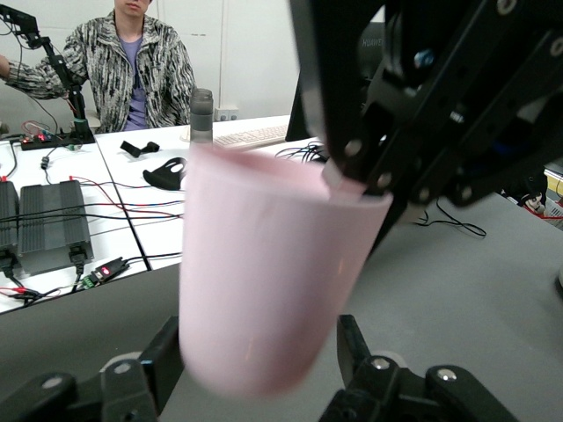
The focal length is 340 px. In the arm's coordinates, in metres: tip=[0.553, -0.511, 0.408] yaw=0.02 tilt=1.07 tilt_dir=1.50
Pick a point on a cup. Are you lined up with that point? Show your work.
Cup: pixel (276, 246)
Going straight down, the gripper lands at: (263, 343)
Error right in the image ≈ -0.004 m
Error up in the image ≈ -0.025 m (measured in the arm's xy plane; from this camera angle, the point appears above the landing spot)
Image right, in the arm's axes = (cos(yaw), sin(yaw)) = (cos(0.02), sin(0.02)) = (1.000, 0.020)
Image up, in the arm's axes = (-sin(yaw), cos(yaw)) = (-0.020, 1.000)
Move = error right * image right + error up * image up = -0.004 * (1.000, 0.020) + (-0.025) * (-0.020, 1.000) = (-0.004, -0.025) m
Goal = tip + move = (0.553, -0.511) + (-0.004, -0.025) = (0.549, -0.536) m
Length of the move = sqrt((-0.004)^2 + (-0.025)^2) = 0.025 m
Lined up (within 0.02 m)? 0.025 >= 0.02, so no
